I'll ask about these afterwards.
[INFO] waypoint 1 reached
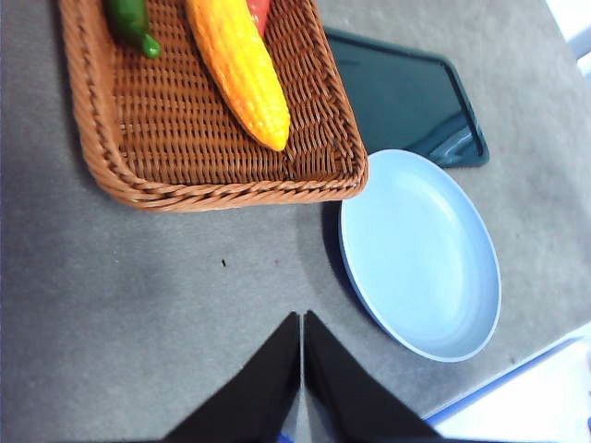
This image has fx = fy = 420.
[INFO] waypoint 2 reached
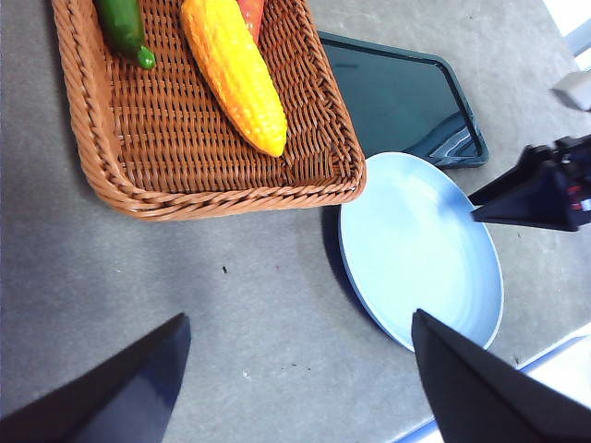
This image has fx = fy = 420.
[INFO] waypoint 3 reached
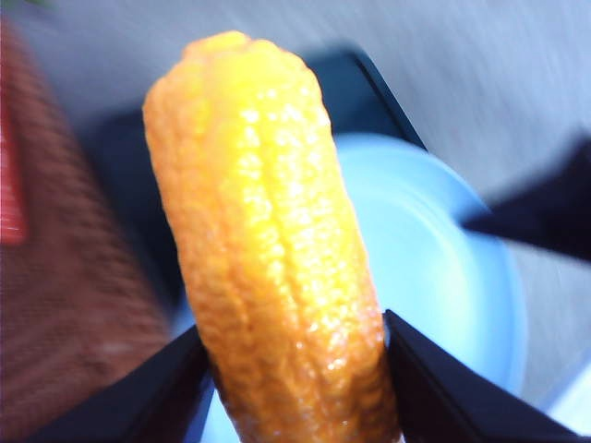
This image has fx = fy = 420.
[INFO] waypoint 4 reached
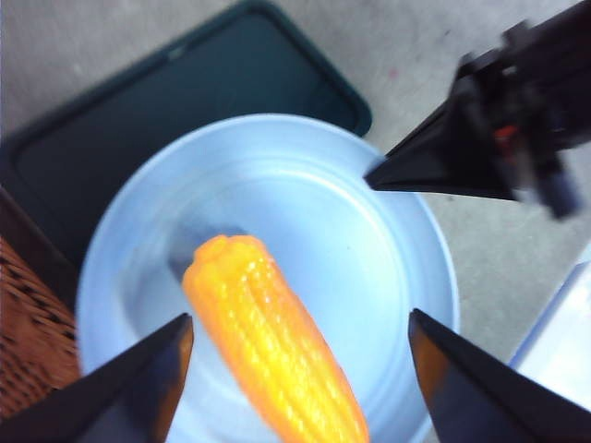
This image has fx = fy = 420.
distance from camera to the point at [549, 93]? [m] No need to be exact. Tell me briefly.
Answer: Close to 0.18 m.
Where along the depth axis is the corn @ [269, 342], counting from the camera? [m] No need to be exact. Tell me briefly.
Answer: 0.21 m from the camera.
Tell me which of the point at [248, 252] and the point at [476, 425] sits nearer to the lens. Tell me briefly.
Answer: The point at [476, 425], I think.
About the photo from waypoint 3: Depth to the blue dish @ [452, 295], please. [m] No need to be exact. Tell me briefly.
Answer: 0.36 m from the camera.
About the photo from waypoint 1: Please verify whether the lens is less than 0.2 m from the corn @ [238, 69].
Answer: nope
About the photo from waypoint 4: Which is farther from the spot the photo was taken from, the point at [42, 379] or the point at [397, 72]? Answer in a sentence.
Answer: It would be the point at [397, 72].
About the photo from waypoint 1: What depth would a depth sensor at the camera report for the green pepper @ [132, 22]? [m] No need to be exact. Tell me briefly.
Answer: About 0.29 m.
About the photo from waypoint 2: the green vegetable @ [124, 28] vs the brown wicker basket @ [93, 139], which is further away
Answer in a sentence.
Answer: The green vegetable is further.
